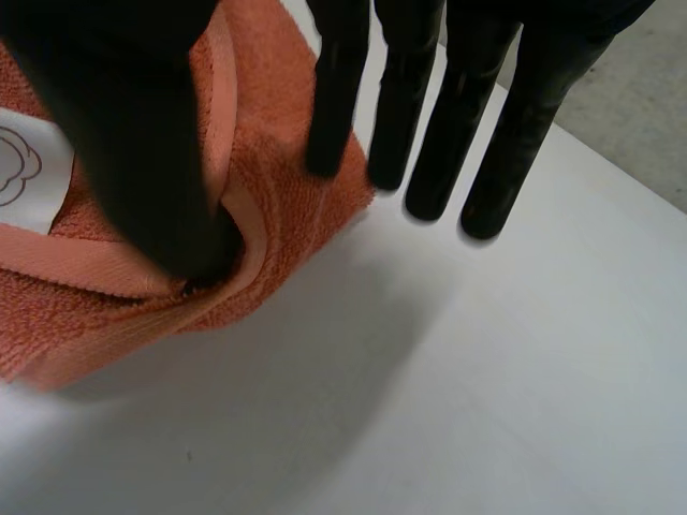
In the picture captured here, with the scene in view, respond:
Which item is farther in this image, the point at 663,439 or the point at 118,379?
the point at 663,439

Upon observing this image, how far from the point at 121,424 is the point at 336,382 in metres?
0.076

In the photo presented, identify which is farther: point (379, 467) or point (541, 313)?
point (541, 313)

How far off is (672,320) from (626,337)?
75 mm

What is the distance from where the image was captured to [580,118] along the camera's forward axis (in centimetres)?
58.6

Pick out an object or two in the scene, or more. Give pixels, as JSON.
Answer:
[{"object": "label", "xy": [27, 173]}, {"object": "towel", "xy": [280, 107]}]

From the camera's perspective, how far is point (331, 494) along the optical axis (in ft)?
0.456

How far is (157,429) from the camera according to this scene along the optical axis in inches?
5.22

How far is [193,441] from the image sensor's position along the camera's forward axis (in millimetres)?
134

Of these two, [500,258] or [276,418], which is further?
[500,258]

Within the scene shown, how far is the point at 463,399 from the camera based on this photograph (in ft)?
0.591

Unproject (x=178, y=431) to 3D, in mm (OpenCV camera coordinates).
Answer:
(-51, 57, 134)

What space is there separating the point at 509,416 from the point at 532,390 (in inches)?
0.95

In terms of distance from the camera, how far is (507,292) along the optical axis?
0.785 ft

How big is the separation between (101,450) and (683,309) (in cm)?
39.0

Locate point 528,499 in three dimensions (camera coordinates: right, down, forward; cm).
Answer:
(7.3, 9.4, 16.1)

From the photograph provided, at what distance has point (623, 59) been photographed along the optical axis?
0.535 m

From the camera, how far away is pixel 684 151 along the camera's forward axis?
1.752 feet
